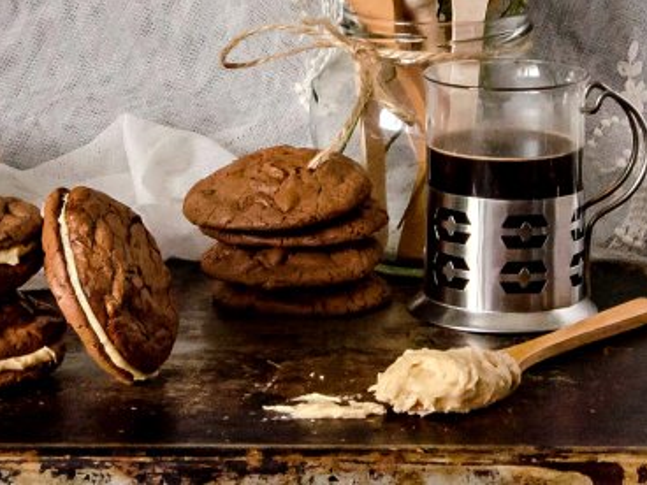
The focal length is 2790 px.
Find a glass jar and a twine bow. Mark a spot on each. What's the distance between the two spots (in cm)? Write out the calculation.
Glass jar: pixel (398, 109), depth ≈ 120.1 cm
Twine bow: pixel (364, 64), depth ≈ 119.2 cm
Difference across the image ≈ 2.5 cm
Depth difference = 120.1 − 119.2 = 0.9 cm
Distance = √(difference across the image² + depth difference²) = √(2.5² + 0.9²) = 2.7 cm
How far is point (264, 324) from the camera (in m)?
1.148
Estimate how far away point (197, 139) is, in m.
1.316
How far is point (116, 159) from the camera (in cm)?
132.1
